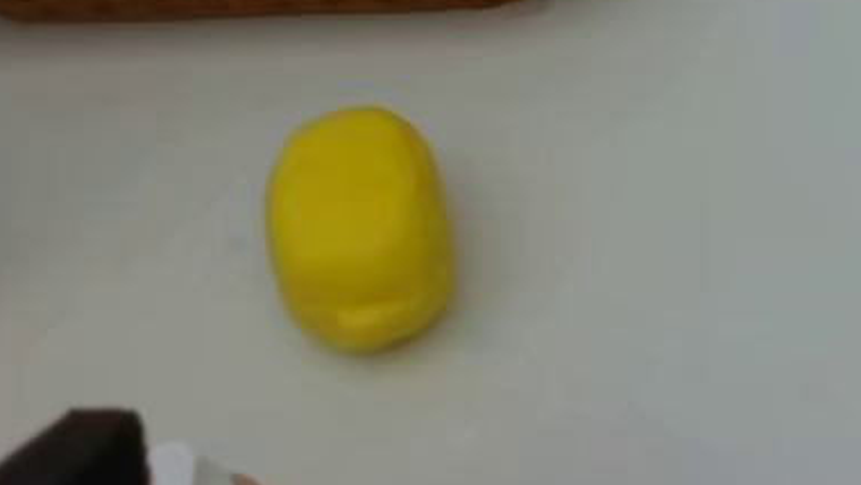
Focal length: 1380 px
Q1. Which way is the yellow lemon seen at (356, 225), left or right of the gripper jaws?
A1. Pretty sure it's left.

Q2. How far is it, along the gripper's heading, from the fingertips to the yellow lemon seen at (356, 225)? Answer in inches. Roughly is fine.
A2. Estimated 11 in.

